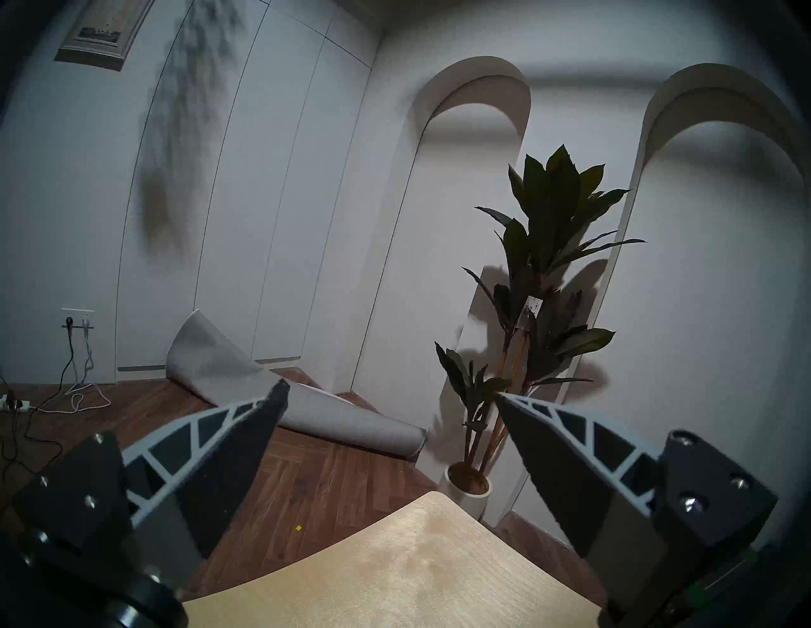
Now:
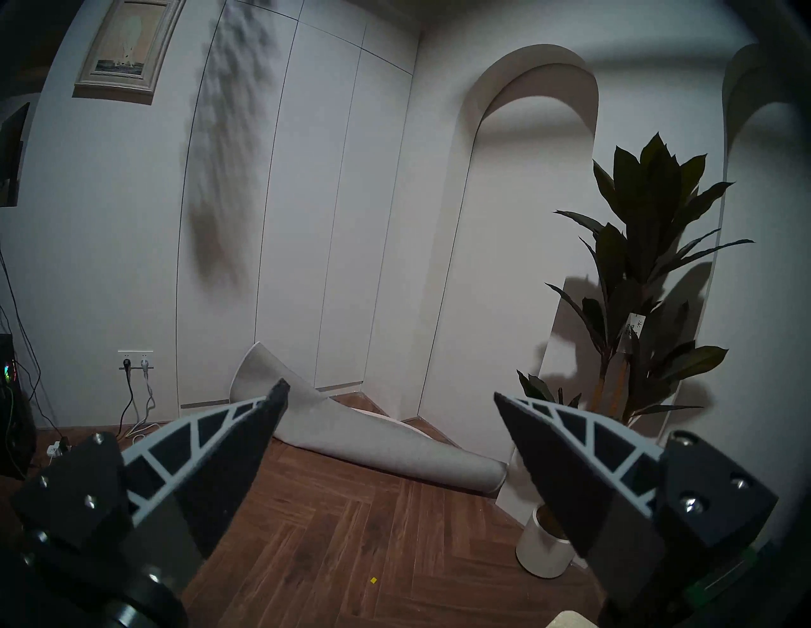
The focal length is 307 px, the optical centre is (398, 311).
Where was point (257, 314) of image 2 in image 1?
[198, 282]
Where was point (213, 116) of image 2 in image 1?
[176, 87]
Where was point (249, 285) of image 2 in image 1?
[191, 253]
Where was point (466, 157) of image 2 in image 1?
[411, 152]
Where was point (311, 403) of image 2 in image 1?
[248, 372]
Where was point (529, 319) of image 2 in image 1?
[454, 303]
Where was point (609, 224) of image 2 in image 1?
[514, 220]
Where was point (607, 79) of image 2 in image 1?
[539, 94]
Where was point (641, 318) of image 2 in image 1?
[539, 301]
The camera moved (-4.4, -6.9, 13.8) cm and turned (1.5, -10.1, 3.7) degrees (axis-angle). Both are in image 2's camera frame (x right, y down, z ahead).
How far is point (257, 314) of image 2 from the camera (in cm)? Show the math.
Match in image 1: (198, 282)
Lens distortion: too large to triangulate
Estimated depth ≈ 168.5 cm
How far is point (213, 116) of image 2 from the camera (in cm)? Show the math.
Match in image 1: (176, 87)
Lens distortion: too large to triangulate
Estimated depth ≈ 128.5 cm
